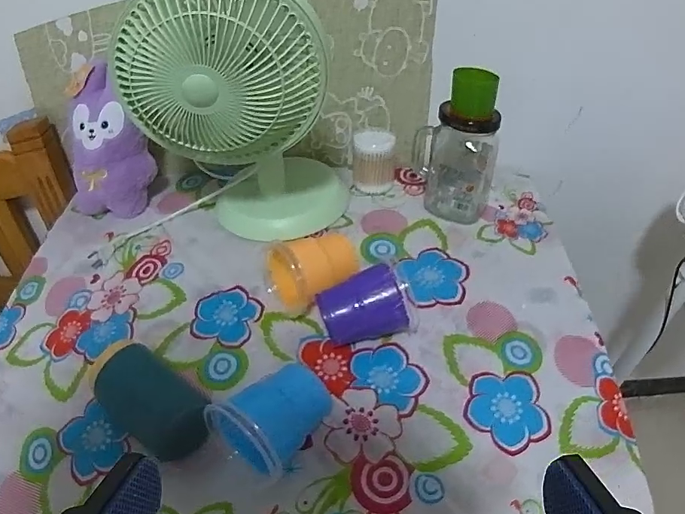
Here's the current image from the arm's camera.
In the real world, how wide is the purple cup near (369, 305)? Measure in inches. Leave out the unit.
3.1
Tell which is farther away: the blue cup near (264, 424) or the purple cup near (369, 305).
purple cup
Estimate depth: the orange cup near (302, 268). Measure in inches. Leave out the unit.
16.6
